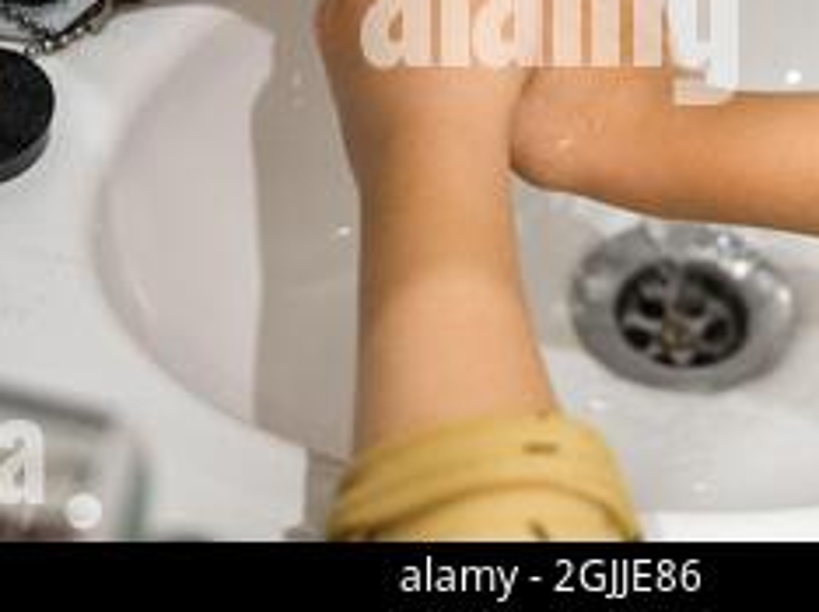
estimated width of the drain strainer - 6.7 cm
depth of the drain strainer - 101.0 cm
